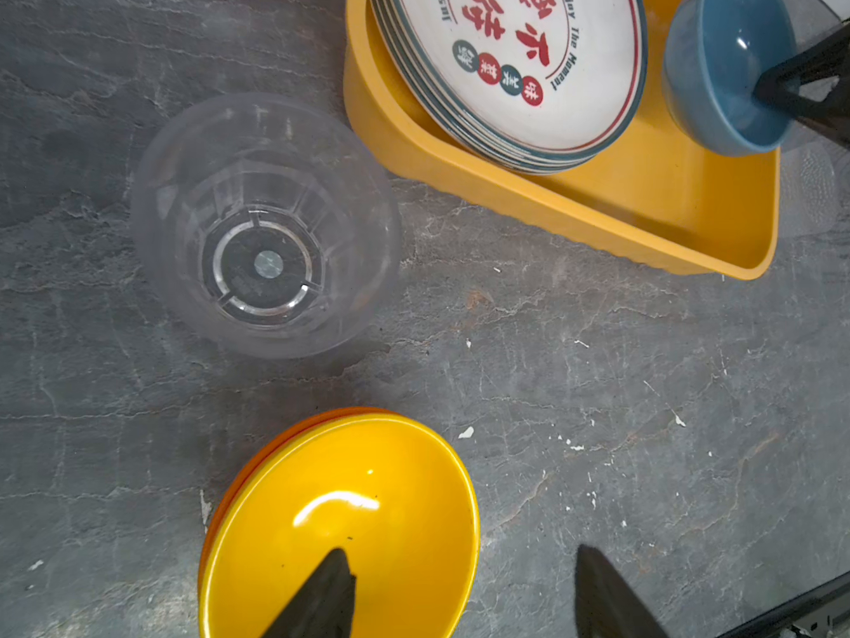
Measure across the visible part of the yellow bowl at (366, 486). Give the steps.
Actual size: about 11.2 cm
Opposite edges: (214, 538), (475, 567)
Size in pixels = sqrt((475 - 214)^2 + (567 - 538)^2) = 263 px
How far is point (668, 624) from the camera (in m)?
0.36
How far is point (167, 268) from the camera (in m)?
0.20
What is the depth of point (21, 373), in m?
0.17
